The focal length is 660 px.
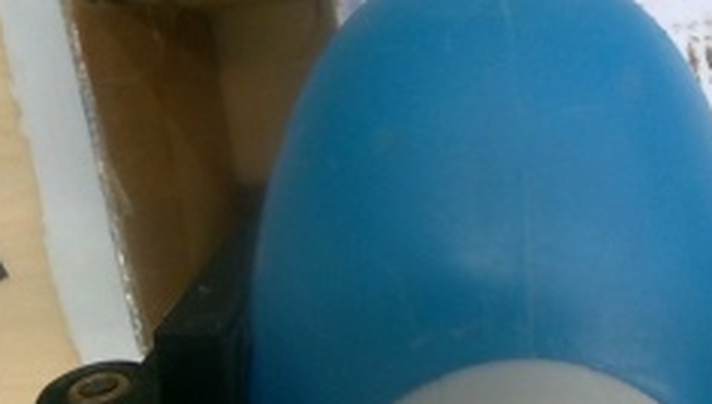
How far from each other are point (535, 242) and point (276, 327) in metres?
0.03

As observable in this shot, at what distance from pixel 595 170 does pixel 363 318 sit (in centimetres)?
3.1

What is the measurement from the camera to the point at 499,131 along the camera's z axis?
0.07 metres

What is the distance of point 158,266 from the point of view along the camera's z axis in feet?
0.97

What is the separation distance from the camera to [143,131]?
0.969 feet

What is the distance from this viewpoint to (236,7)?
0.40 metres

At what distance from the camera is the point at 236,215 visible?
41.2 centimetres

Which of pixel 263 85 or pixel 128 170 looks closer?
pixel 128 170

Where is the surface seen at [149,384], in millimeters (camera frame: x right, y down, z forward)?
(-23, 20, 74)

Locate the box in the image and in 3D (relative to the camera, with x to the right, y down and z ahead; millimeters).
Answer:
(194, 82), at (-88, -65, 367)

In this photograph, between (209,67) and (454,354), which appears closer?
(454,354)

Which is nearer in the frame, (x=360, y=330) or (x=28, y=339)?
(x=360, y=330)

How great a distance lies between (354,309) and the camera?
72 mm

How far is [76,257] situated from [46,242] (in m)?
0.02

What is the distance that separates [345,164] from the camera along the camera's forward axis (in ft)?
0.25

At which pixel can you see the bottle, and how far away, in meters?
[505, 251], 0.069 meters

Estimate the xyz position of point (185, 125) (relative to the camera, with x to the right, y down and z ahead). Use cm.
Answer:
(-8.8, -4.0, 34.7)

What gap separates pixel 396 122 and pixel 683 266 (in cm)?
3.6

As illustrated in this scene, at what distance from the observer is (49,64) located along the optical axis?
42.4 centimetres
